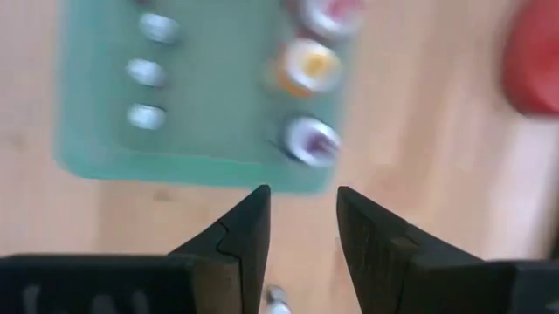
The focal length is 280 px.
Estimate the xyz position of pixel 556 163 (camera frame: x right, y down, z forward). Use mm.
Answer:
(319, 7, 322)

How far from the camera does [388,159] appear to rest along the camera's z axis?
0.937ft

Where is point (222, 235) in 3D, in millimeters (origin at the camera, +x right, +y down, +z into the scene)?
(-13, 19, 69)

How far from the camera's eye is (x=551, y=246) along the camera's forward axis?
341mm

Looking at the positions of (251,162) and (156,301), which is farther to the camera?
(251,162)

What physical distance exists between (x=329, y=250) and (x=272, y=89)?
17.1 cm

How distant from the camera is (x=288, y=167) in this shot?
27.0cm

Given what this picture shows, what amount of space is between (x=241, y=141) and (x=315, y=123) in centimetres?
9.9

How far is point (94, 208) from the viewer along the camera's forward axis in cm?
24.7

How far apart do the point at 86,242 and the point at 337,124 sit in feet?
0.83

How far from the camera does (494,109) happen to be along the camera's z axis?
29.7 centimetres

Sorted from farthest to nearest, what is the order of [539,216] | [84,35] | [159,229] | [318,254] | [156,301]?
1. [539,216]
2. [318,254]
3. [159,229]
4. [84,35]
5. [156,301]

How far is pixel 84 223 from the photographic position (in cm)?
24.8

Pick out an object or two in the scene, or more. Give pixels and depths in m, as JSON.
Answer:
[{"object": "purple-capped bottle", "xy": [312, 140], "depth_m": 0.175}]

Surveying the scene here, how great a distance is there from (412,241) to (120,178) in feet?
0.81

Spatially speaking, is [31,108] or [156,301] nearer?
[156,301]

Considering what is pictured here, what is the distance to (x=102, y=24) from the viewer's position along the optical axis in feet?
0.74

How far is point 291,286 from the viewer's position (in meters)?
0.29
